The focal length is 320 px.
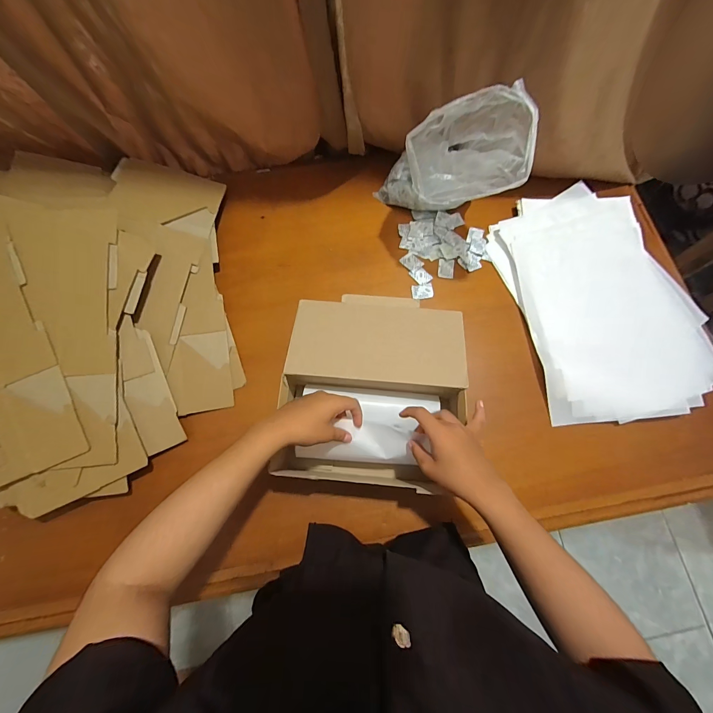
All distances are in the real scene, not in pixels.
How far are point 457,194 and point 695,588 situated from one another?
1.53 m

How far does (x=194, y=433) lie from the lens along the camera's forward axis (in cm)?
52.3

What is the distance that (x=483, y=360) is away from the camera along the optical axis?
56.4 centimetres

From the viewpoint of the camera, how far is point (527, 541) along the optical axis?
0.33 meters

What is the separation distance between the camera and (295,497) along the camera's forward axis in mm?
503

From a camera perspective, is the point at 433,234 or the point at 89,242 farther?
the point at 433,234

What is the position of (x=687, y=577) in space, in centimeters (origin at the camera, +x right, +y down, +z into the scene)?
(110.4, 73.6, 105.4)

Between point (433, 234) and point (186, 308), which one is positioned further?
point (433, 234)

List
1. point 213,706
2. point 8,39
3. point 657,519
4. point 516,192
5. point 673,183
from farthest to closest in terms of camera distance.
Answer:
point 673,183
point 657,519
point 516,192
point 8,39
point 213,706

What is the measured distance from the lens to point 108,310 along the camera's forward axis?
1.603ft

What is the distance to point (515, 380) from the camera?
0.54m

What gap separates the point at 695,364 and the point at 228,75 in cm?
86.5

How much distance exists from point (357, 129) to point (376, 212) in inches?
5.56

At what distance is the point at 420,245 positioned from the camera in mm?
611

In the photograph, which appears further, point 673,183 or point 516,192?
point 673,183

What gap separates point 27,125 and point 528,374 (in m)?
0.97

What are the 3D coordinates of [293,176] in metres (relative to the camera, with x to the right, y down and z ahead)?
(-0.135, -0.388, 0.684)

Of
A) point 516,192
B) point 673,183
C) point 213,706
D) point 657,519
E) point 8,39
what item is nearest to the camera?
point 213,706

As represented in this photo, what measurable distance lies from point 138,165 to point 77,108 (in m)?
0.10

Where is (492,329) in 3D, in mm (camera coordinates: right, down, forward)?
(245, -48, 568)

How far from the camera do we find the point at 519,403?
0.54 meters

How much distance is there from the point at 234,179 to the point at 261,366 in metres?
0.42

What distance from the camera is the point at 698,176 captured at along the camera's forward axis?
1176 millimetres
